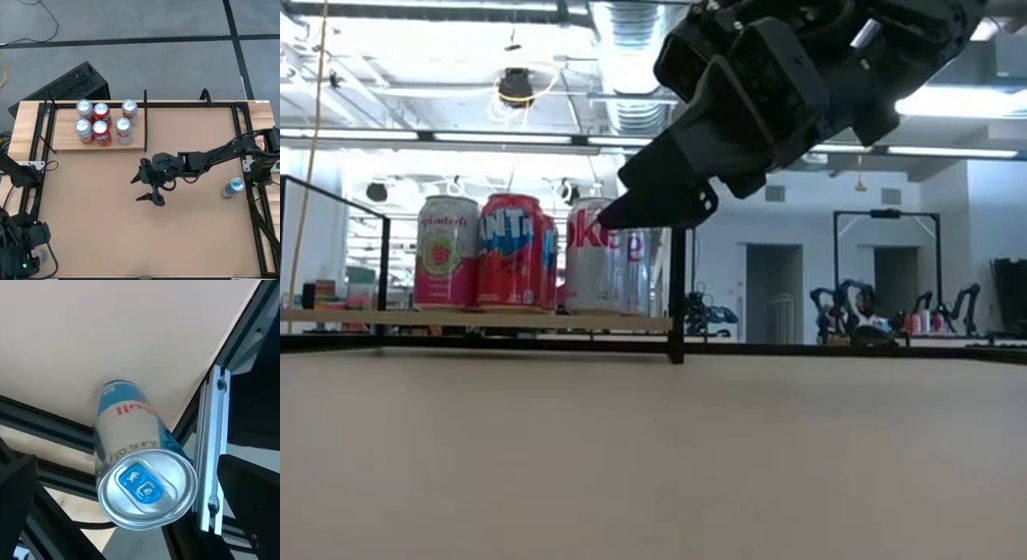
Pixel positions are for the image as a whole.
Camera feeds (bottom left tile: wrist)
How far forward is the can located at (x=138, y=463), measured from the fingertips along where the gripper points? Round it.
That'd be 3 cm.

Sideways distance, fingertips to the can located at (x=138, y=463)? Round it.
From here, 1 cm right.

